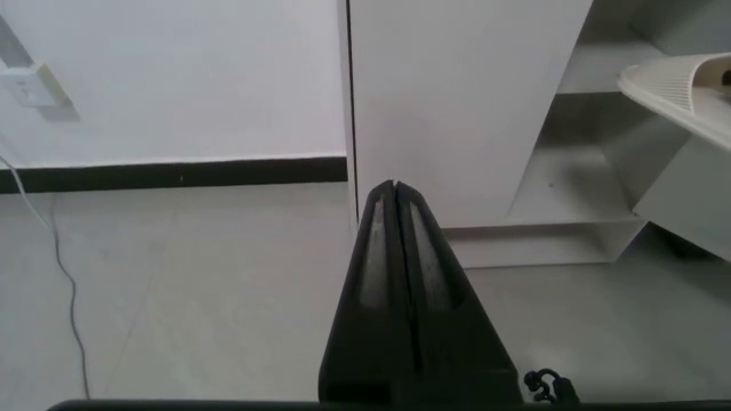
What's the length of the vector from the white slippers located at (685, 79) to the cabinet located at (458, 103)? Give it in centimetres. Digits only.
Answer:
23.2
Depth reading at the surface at (22, 177)? Give it in centimetres. Digits only.
Answer:
89.6
distance from the surface at (316, 34) to the surface at (310, 242)? Give it in centimetres. Digits only.
Answer:
42.9
Which is farther from the spot the photo was taken from, the cabinet located at (458, 103) or the white slippers located at (685, 79)?
Answer:
cabinet
Judge whether the surface at (605, 89) lies more than 25cm away from the camera.
Answer:
Yes
